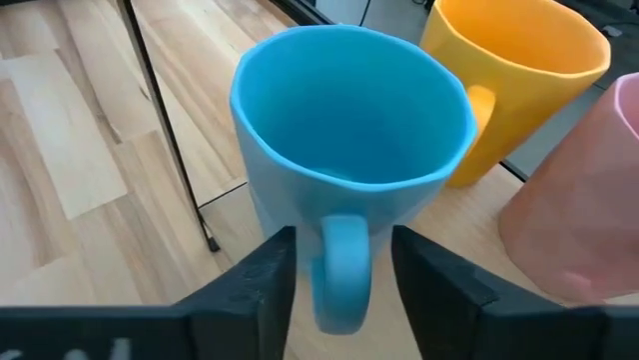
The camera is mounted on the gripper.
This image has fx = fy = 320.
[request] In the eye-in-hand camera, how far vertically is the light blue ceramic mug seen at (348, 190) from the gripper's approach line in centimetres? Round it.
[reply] Up 2 cm
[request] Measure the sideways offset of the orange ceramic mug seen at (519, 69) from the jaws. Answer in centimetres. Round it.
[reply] Right 8 cm
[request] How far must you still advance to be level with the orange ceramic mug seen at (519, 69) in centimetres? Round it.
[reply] 5 cm
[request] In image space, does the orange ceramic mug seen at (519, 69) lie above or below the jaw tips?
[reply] Above
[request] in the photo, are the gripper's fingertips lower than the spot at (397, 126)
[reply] Yes
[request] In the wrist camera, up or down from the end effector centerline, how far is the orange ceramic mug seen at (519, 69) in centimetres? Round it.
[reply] Up 5 cm
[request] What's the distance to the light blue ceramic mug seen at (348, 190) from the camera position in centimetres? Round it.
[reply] 9 cm
